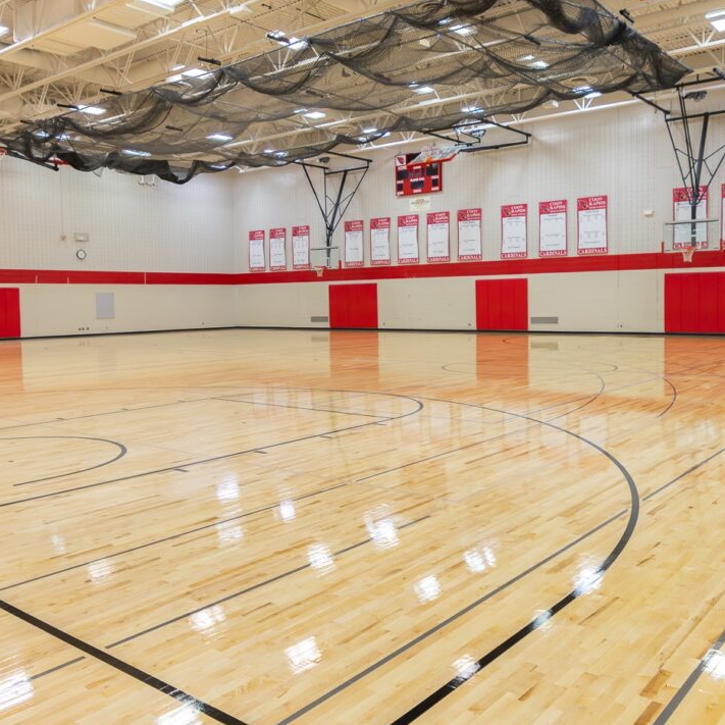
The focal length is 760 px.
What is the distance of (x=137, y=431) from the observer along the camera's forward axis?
669cm

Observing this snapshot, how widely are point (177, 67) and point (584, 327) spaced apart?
12.0m

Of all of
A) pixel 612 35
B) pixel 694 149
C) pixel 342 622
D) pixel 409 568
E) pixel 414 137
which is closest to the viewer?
pixel 342 622

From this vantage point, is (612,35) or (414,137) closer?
(612,35)

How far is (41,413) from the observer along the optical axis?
25.7ft

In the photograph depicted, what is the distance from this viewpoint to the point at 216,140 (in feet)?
48.6

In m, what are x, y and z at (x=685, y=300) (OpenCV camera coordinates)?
(8.03, -1.55, 18.61)

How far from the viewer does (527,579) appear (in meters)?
3.06

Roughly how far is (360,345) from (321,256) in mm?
8267

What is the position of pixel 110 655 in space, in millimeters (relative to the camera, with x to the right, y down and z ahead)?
(-826, 960, 2511)

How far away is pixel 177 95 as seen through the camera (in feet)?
38.6

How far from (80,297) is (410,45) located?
1703 cm

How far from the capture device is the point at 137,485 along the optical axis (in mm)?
4761

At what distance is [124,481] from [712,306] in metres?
16.9

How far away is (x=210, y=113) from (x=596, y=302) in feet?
38.3

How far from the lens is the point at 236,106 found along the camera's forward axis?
12480 millimetres

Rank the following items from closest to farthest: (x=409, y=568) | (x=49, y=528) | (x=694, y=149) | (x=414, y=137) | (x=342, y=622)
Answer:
(x=342, y=622), (x=409, y=568), (x=49, y=528), (x=694, y=149), (x=414, y=137)

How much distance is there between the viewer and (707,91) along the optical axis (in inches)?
686

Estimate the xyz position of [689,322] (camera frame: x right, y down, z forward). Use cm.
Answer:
(814, -99, 1863)

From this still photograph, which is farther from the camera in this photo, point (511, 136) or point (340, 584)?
point (511, 136)

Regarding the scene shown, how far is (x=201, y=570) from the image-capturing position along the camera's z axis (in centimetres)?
327

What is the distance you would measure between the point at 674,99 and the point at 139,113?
1251 cm

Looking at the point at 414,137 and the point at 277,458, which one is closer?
the point at 277,458
